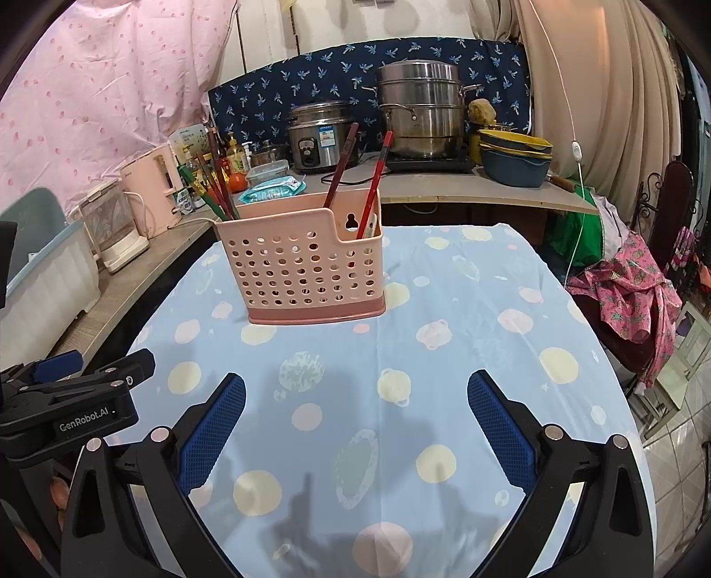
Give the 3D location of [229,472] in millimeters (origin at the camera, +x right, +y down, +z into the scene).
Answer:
(-118, 161, 199)

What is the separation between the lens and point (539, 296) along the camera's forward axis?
33.4 cm

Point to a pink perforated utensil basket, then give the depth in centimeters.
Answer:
(307, 271), 30.4 centimeters

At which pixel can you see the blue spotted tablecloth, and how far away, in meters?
[444, 320], 0.322 meters

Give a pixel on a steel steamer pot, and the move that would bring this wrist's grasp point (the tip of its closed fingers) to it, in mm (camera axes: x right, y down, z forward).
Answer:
[422,111], offset (187, -577, 515)

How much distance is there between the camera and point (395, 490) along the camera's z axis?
7.17 inches

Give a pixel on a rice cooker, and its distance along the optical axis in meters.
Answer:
[320,142], 0.813 meters

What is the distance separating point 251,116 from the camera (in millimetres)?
1017

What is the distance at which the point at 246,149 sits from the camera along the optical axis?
1.02 metres

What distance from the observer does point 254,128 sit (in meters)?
1.06

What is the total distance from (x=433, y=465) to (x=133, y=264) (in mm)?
715

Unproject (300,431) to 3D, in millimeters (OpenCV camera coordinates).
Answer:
(-53, 123, 233)

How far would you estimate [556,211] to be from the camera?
2.275 feet

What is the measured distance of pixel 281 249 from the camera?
0.948 ft

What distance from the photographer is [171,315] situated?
0.39 meters

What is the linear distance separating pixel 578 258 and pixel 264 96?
4.624 ft

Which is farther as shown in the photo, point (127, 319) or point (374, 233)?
point (127, 319)

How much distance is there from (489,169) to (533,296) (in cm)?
54.0

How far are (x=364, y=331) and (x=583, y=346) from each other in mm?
285

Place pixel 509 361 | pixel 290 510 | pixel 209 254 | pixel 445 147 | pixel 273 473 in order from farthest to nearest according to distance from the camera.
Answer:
pixel 445 147, pixel 209 254, pixel 509 361, pixel 273 473, pixel 290 510

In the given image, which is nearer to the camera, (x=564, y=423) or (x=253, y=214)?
(x=564, y=423)
